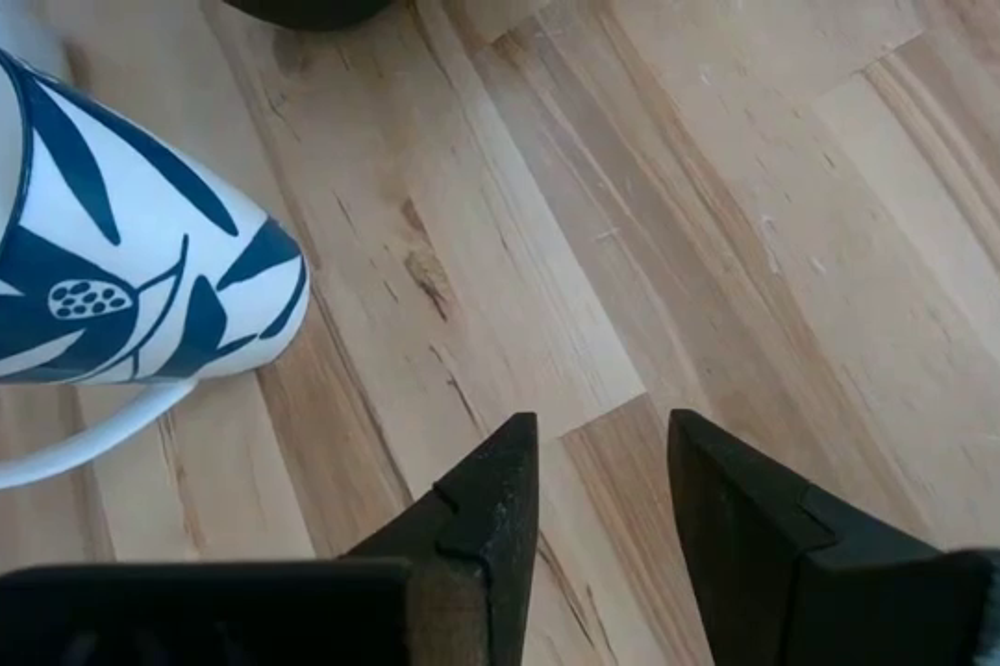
offset from gripper axis to the grey-patterned mug seen at column 128, row 274:
11.9 cm to the left; 1.6 cm up
the grey-patterned mug seen at column 128, row 274 along-axis distance ahead of gripper:
5.3 cm
